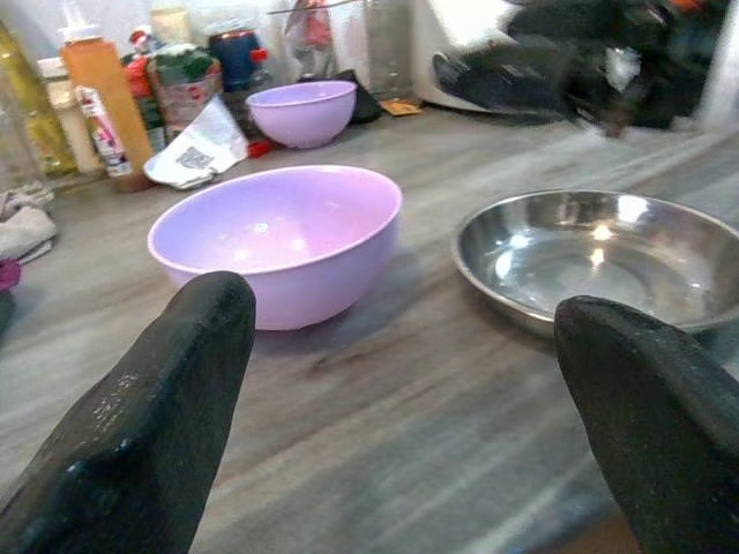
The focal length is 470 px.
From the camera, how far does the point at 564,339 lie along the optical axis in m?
0.099

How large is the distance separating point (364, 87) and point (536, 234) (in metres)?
0.470

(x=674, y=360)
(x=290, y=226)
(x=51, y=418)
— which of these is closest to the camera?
(x=674, y=360)

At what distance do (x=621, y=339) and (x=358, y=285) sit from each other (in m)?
0.175

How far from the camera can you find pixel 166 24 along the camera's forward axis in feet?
2.024

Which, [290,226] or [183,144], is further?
[183,144]

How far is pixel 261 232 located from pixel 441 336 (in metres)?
0.147

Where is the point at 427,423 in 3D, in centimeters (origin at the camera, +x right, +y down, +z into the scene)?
(2.3, 6.5, 20.6)

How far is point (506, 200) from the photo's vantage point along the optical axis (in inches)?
12.16

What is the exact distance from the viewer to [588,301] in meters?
0.095

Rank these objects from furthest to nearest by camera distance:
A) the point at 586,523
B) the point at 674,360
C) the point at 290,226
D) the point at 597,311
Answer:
the point at 290,226
the point at 586,523
the point at 597,311
the point at 674,360

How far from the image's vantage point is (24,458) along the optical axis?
8.44 inches

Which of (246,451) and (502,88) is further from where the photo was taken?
(502,88)

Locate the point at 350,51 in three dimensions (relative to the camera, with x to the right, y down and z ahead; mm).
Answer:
(-36, -329, 683)

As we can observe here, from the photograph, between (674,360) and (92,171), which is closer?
(674,360)

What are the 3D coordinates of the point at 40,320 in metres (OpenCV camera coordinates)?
(-0.227, 0.030, 0.315)

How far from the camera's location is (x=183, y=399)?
2.52 inches

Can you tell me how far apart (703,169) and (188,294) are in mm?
474

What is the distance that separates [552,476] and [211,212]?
0.246 metres

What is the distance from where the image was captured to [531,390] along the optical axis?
0.215 m

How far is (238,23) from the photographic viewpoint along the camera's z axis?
0.639 meters

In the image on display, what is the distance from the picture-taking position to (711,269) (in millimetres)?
245

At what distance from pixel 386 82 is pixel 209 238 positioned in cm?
55.8
